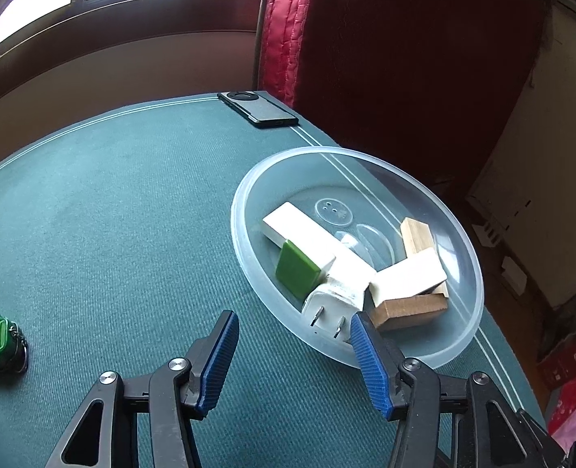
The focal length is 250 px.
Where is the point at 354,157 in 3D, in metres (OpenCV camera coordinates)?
(0.074, -0.085, 0.262)

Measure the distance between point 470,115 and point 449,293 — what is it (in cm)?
99.8

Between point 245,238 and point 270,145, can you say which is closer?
point 245,238

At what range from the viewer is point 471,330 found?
0.445 ft

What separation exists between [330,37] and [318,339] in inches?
18.14

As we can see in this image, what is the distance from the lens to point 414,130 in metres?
0.636

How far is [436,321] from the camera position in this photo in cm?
16.8

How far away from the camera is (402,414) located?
57 millimetres

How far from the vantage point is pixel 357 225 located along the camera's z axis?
23.0cm

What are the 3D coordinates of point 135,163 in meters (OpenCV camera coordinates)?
(-0.168, -0.080, 0.232)

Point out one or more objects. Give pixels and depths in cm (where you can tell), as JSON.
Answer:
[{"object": "clear plastic bowl", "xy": [236, 218]}, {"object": "green tile", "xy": [296, 268], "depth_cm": 15.1}, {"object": "white plug charger", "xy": [333, 299], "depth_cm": 12.2}, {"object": "black phone", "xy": [260, 109], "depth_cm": 36.2}, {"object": "long white block", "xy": [292, 222], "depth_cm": 16.8}]

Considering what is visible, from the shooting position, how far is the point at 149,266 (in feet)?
0.524

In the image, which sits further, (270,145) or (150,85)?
(150,85)

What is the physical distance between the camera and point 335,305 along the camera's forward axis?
0.122m

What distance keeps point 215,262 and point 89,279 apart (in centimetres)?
10.1

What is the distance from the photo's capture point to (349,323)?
121 millimetres

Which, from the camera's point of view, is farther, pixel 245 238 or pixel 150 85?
pixel 150 85

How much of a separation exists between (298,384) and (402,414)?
0.085 meters
